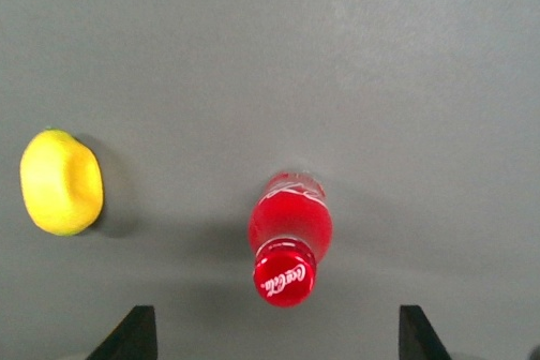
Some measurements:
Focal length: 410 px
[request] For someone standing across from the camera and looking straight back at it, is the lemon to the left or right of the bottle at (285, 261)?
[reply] right
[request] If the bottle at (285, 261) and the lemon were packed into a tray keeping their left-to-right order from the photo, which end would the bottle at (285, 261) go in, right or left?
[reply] right
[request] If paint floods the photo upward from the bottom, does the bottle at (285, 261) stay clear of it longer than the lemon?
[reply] no
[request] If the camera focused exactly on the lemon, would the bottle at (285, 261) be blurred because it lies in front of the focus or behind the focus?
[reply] in front of the focus
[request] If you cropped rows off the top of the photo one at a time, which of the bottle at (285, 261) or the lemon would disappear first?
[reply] the lemon
